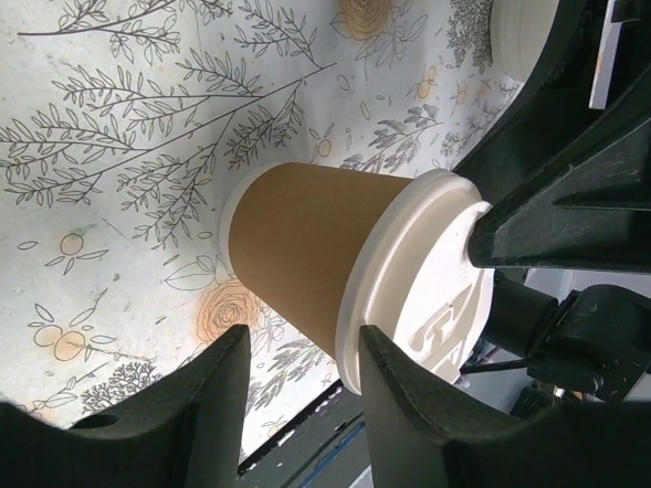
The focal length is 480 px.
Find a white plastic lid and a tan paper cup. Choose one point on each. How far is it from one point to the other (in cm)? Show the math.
White plastic lid: pixel (419, 294), depth ≈ 15.1 cm
Tan paper cup: pixel (344, 239), depth ≈ 15.8 cm
Gap across the image ≈ 2.9 cm
Depth gap = 15.8 − 15.1 = 0.7 cm
Distance = √(gap across the image² + depth gap²) = √(2.9² + 0.7²) = 3.0 cm
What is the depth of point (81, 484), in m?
0.047
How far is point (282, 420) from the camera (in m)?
0.307
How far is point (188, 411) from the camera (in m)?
0.079
